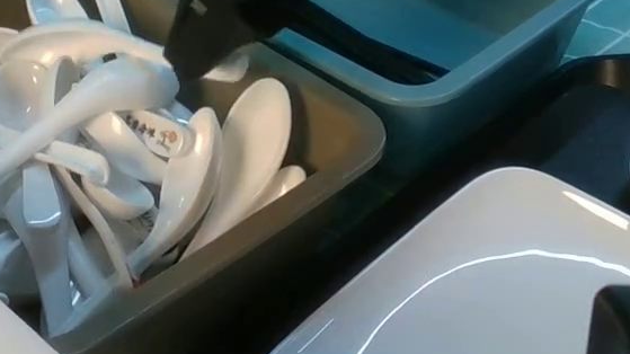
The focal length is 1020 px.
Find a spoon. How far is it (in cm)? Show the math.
Location: (193, 173)
Opposite edges: (157, 259), (216, 120)
Size in the image = sqrt((216 - 157)**2 + (259 - 120)**2) = 151 px
Physical size ~ 7.9 cm
Depth = focal length * physical size / size in the image = 1020 * 7.9 / 151 = 53.4 cm
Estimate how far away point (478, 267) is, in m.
0.540
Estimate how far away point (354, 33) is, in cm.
74.4
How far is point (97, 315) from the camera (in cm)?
43.7
